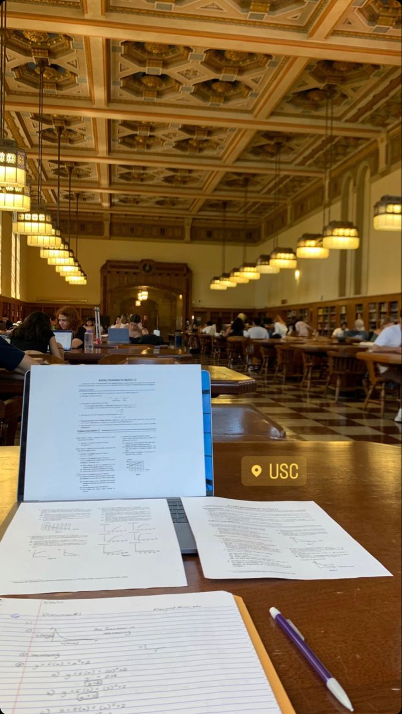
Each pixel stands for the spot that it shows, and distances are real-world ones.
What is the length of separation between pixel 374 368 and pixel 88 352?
3.38 m

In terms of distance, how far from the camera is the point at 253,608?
51cm

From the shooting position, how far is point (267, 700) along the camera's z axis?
385 mm

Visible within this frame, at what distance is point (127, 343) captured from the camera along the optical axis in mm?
5375

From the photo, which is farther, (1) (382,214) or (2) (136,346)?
(1) (382,214)

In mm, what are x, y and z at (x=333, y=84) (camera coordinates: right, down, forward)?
(1924, -3938, 7609)

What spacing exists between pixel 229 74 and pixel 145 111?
1608mm

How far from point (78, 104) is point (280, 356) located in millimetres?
5194

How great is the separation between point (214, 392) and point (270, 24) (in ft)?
16.1

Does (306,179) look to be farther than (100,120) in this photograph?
Yes

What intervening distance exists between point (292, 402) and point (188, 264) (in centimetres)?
504

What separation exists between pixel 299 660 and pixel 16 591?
11.2 inches

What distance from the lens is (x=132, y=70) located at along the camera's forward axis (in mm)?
7129

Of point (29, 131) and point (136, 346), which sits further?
point (29, 131)

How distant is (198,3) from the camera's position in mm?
5426

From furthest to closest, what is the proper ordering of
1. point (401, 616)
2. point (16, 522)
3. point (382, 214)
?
1. point (382, 214)
2. point (16, 522)
3. point (401, 616)

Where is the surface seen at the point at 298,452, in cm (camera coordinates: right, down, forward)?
(21, 21, 115)

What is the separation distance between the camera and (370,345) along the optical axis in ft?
22.7

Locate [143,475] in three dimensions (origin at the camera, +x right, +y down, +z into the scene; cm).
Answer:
(-9, 18, 79)

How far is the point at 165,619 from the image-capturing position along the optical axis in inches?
18.9

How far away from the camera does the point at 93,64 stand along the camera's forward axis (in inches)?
260

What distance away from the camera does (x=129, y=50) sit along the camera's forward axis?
264 inches

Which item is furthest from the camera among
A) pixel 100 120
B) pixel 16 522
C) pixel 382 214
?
pixel 100 120
